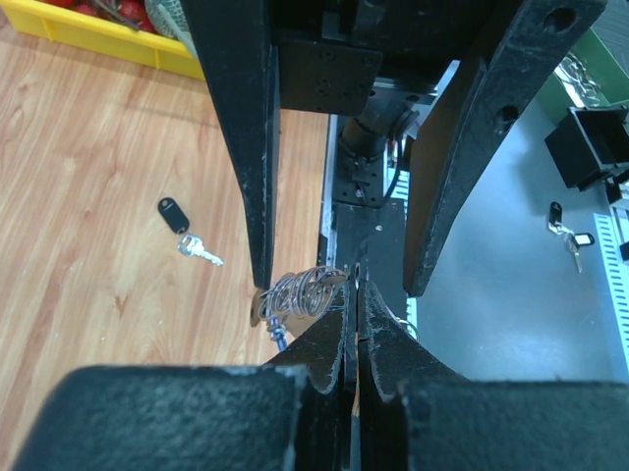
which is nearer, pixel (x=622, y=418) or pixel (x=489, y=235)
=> pixel (x=622, y=418)
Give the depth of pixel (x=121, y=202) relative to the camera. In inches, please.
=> 20.0 inches
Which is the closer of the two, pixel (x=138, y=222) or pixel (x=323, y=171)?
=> pixel (x=138, y=222)
